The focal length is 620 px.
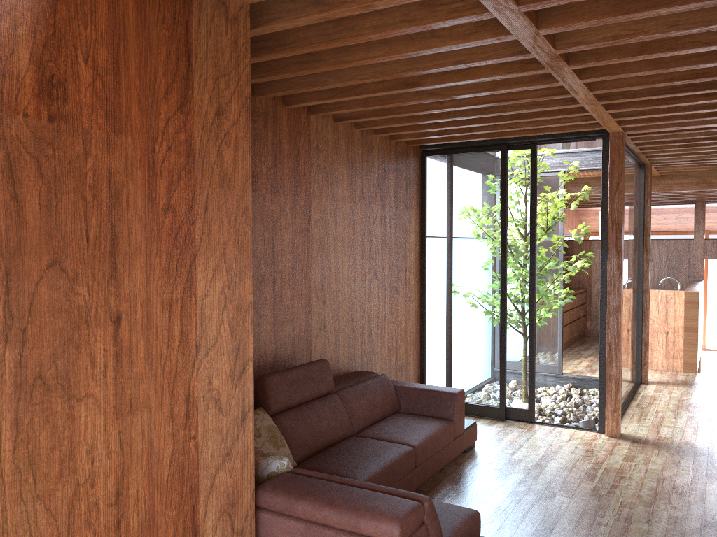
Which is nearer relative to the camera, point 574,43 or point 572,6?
point 572,6

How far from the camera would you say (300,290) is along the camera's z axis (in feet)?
12.8

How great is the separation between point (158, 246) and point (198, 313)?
27 cm

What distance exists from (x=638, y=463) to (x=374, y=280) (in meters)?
2.21

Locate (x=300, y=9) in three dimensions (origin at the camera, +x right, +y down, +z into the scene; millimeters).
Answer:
(-254, -972, 2296)

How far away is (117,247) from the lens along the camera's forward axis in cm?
172

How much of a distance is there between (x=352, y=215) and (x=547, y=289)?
2.51 metres

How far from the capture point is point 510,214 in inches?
201

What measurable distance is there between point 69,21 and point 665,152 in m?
5.38

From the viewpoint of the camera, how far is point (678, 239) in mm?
9327

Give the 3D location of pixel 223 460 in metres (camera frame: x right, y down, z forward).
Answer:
(-0.49, 0.64, 2.10)

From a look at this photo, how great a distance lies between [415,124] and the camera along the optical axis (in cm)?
428

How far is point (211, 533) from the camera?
6.75 ft

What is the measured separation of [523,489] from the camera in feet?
12.2

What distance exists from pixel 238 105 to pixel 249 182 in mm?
264

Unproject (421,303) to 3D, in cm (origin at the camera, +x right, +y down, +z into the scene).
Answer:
(47, 27, 547)

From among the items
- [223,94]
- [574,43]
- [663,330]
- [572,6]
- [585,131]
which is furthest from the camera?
[663,330]

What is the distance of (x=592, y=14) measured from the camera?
232 cm

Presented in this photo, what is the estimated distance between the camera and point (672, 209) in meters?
9.37

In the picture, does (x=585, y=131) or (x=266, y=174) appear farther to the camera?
(x=585, y=131)

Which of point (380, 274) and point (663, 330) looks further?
point (663, 330)

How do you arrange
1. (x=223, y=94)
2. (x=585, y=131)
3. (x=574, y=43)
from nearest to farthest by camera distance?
(x=223, y=94)
(x=574, y=43)
(x=585, y=131)

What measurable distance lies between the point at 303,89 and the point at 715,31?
194 cm
